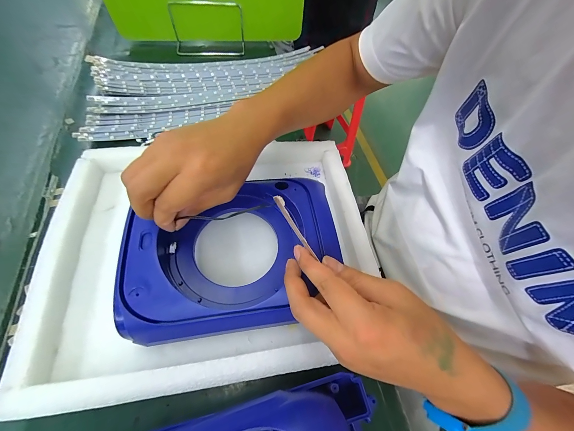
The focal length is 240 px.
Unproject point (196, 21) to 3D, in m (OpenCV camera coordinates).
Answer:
(-0.200, -0.428, 0.536)

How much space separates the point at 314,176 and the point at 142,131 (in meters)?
0.302

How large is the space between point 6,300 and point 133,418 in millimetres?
201

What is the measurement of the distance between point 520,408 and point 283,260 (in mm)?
219

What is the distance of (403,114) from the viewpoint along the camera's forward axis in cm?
60.3

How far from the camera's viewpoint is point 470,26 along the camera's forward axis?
0.221m

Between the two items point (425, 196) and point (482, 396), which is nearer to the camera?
point (482, 396)

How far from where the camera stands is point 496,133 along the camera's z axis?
22.9cm

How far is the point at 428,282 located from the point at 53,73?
824 millimetres

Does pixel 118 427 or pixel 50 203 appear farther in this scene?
pixel 50 203

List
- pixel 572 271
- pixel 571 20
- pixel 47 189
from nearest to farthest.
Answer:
pixel 571 20, pixel 572 271, pixel 47 189

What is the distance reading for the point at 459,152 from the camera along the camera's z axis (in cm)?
28.5

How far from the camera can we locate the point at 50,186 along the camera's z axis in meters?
0.352

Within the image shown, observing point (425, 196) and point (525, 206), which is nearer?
point (525, 206)

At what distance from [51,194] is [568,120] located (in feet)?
1.861

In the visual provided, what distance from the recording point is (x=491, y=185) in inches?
9.66

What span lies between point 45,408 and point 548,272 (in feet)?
1.418

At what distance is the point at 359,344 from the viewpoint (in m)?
0.168

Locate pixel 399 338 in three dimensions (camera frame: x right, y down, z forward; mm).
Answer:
(77, 84, 166)

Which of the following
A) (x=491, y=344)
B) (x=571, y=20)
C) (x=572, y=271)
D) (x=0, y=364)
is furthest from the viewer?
(x=491, y=344)

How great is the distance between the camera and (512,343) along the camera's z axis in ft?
0.992

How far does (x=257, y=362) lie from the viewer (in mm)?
221

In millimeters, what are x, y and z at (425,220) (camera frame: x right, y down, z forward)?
(198, 7, 345)
